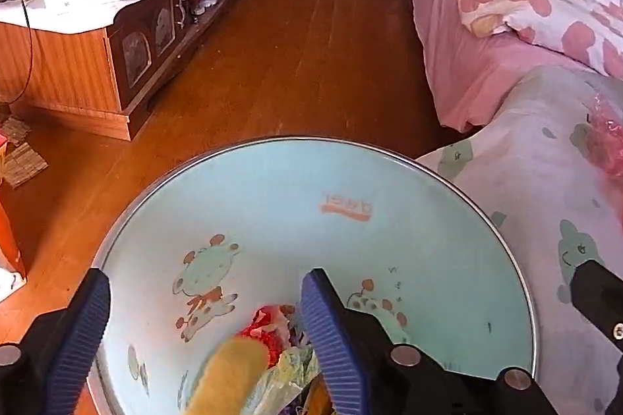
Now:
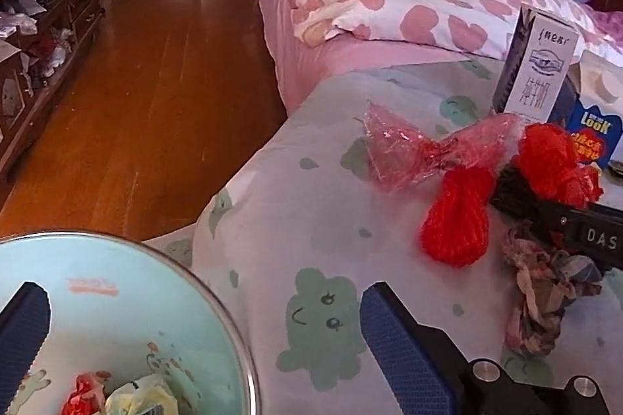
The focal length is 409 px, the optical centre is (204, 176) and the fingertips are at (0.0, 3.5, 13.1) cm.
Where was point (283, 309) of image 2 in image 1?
[556, 249]
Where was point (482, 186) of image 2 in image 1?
out of view
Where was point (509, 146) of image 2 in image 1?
out of view
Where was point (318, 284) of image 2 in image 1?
[574, 235]
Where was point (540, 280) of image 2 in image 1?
out of view
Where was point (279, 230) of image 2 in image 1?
[539, 183]
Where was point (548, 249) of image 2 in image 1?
out of view
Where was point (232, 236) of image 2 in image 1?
[491, 182]
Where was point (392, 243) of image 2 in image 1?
[610, 217]
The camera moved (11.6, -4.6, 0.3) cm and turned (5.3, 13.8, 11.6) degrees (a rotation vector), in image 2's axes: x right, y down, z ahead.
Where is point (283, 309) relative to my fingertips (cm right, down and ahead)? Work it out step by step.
Same point in image 1: (556, 249)
Lens distortion: too large to triangulate
Depth ≈ 19.6 cm
Right of the camera ≈ 4.0 cm
Down from the camera ≈ 6.7 cm
From the fingertips = (right, down, depth) − fingertips = (4.0, 6.7, 19.6) − (0.0, 3.5, 13.1) = (4.0, 3.2, 6.5) cm
Between the fingers? no
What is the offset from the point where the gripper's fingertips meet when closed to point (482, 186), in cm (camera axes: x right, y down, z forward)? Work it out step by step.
Same point in image 1: out of view, so can't triangulate
Depth ≈ 23.3 cm
Right of the camera ≈ 19.0 cm
Down from the camera ≈ 0.7 cm
From the fingertips = (right, down, depth) − fingertips = (19.0, 0.7, 23.3) − (0.0, 3.5, 13.1) = (19.0, -2.8, 10.2) cm
Between the fingers? no
